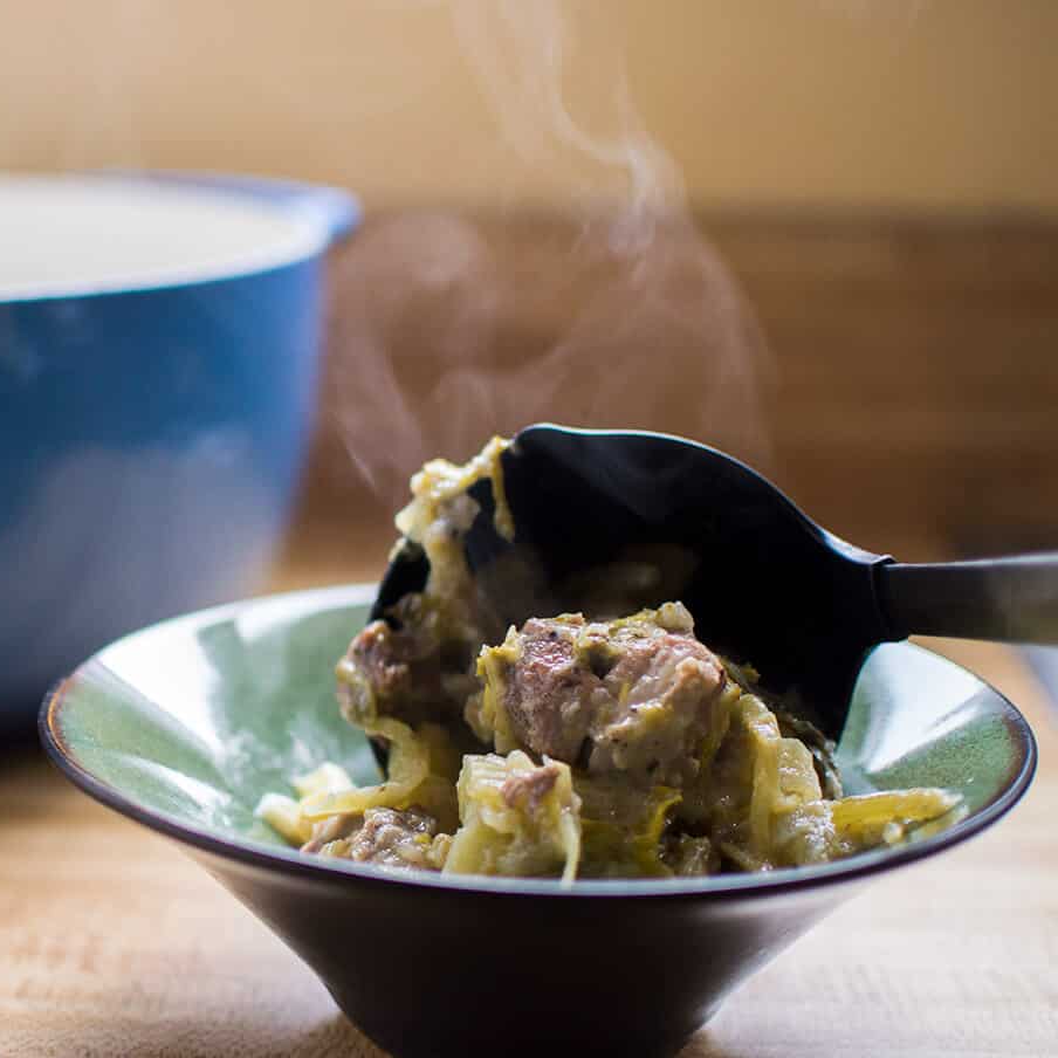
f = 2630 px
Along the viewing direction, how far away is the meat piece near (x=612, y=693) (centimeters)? 45.9 cm
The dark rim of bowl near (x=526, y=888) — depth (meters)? 0.409 m
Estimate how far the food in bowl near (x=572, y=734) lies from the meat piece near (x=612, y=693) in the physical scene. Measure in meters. 0.010 m
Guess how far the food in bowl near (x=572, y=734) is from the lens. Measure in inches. 18.1 in
